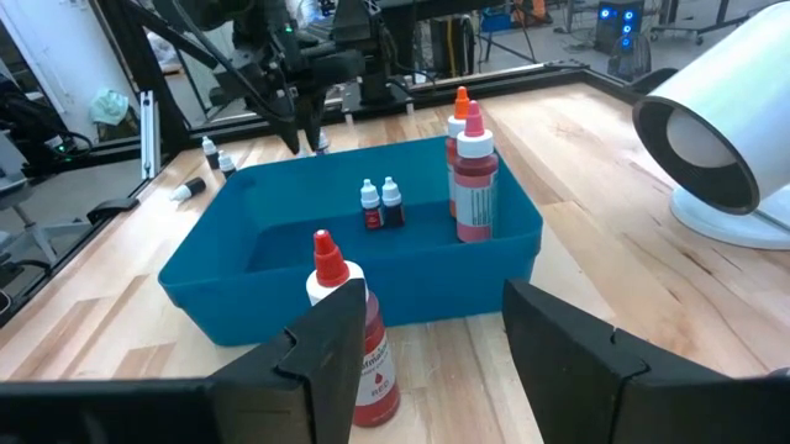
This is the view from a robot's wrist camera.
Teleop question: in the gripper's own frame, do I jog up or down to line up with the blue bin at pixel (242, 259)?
For pointing at the blue bin at pixel (242, 259), the required vertical shift in the gripper's frame is down.

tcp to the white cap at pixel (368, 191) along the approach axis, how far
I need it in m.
0.266 meters or so.

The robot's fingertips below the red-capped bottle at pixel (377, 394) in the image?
No.

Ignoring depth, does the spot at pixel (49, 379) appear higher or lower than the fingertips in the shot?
In the shot, the spot at pixel (49, 379) appears lower than the fingertips.

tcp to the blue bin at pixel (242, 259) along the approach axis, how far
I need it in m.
0.244 meters or so.

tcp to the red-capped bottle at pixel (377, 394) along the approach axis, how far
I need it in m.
0.071 meters or so.

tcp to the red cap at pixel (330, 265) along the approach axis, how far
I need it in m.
0.060 meters or so.

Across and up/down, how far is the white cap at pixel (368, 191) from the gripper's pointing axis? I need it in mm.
Move the gripper 35 millimeters left and 48 millimeters down.

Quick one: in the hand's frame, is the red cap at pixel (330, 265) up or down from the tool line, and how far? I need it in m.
The TCP, moving up or down in the end effector's frame to center on the red cap at pixel (330, 265), needs to go 0.022 meters down.

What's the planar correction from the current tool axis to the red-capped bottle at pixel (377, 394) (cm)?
You'd move 1.9 centimeters left and 10.3 centimeters down.

